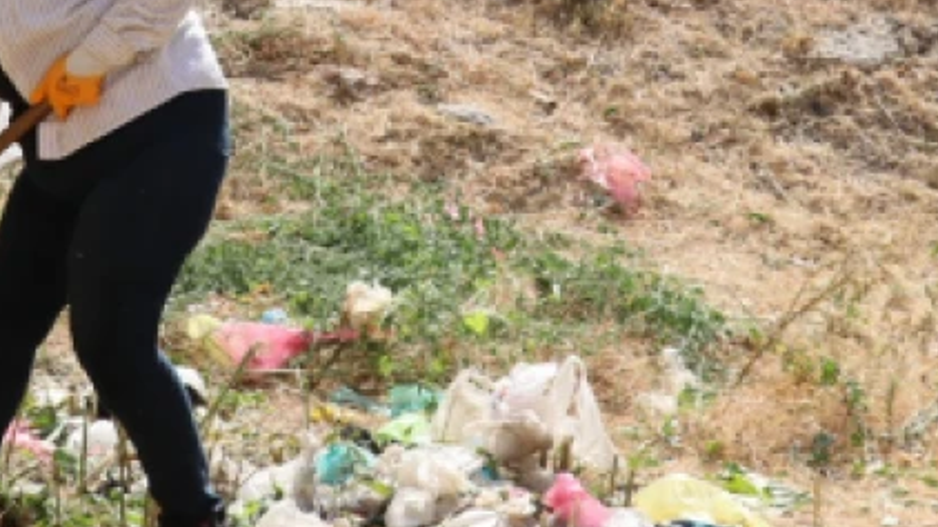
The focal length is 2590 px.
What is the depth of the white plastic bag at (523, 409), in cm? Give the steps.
Edges: (432, 424), (603, 418)
True span ≈ 33.8 cm
Span in pixels = √((603 - 432)² + (424 - 418)²) = 171 px
Distance = focal length × true span / span in pixels = 2590 × 33.8 / 171 = 511.9 cm
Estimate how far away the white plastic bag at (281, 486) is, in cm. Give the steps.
Edges: (240, 488), (315, 488)
True span ≈ 14.1 cm
Span in pixels = 315 - 240 = 75 px
Distance = focal length × true span / span in pixels = 2590 × 14.1 / 75 = 486.9 cm
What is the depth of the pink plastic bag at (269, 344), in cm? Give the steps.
Edges: (211, 336), (309, 348)
True span ≈ 23.8 cm
Span in pixels = √((309 - 211)² + (348 - 336)²) = 99 px
Distance = focal length × true span / span in pixels = 2590 × 23.8 / 99 = 622.6 cm
